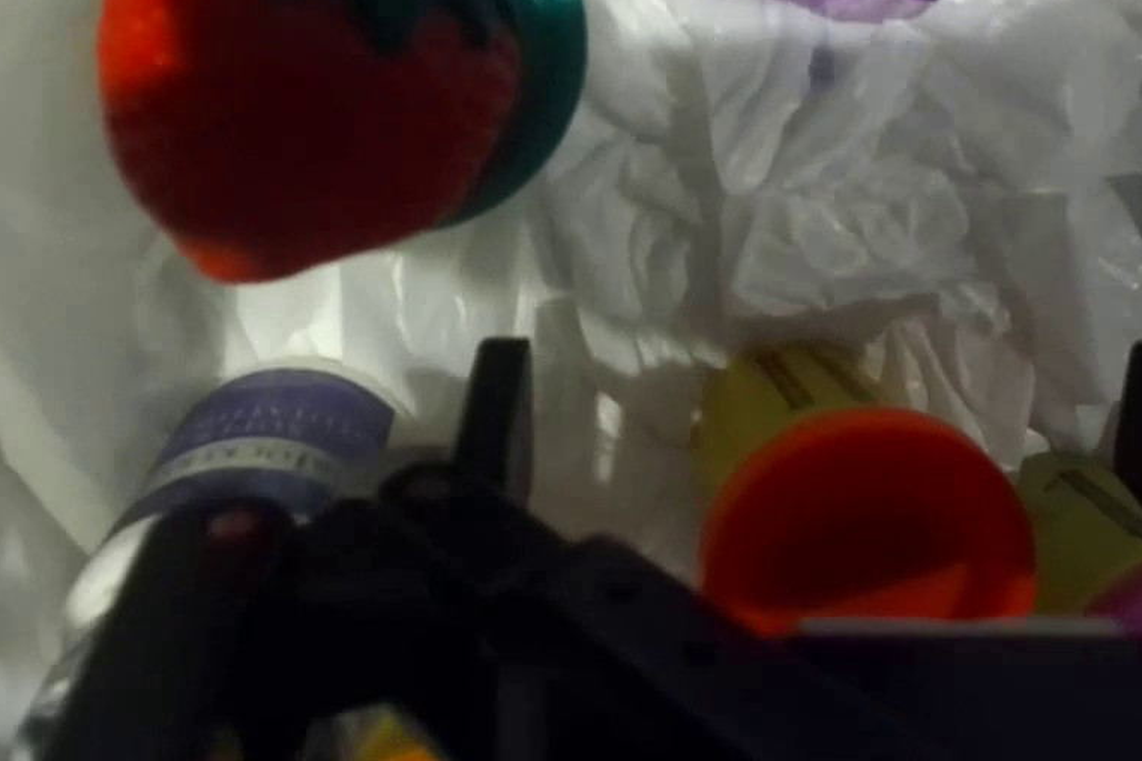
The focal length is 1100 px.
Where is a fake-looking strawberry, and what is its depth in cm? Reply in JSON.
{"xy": [308, 45], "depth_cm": 10.2}
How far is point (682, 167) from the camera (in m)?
0.190
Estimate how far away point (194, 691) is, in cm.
8.6
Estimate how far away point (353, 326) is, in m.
0.197
